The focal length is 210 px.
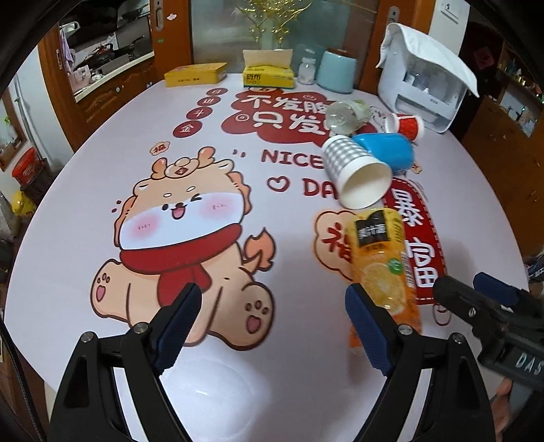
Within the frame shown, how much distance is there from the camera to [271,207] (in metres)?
0.243

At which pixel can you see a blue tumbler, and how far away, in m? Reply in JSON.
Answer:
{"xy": [388, 151], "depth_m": 0.253}

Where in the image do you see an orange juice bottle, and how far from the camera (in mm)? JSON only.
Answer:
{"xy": [384, 268], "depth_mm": 147}

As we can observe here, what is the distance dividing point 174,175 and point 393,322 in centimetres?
29.3

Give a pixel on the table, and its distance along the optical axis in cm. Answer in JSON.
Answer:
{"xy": [102, 142], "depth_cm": 31.7}

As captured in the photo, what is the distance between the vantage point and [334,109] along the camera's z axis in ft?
1.049

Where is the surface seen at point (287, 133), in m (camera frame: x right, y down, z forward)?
(0.029, -0.167, 0.334)

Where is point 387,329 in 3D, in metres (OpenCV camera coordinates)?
(0.049, 0.041, 0.070)

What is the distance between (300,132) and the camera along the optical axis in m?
0.340

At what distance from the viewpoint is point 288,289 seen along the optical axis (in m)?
0.192

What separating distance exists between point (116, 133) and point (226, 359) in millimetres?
488

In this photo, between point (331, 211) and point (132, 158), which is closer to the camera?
point (331, 211)

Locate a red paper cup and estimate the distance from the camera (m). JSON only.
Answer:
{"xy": [405, 125], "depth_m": 0.340}

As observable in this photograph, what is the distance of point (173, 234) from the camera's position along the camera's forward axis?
0.214 metres

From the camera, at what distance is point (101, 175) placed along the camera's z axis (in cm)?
26.3

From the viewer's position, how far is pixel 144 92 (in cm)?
47.7

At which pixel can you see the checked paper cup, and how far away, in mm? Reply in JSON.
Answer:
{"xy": [354, 170], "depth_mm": 203}

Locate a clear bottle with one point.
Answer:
(343,114)

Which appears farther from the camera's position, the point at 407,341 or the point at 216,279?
the point at 216,279

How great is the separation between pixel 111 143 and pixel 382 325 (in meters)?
0.500

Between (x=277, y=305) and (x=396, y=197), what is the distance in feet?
0.777

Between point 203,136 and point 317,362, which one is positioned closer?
point 317,362

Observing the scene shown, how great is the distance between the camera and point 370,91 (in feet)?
1.835
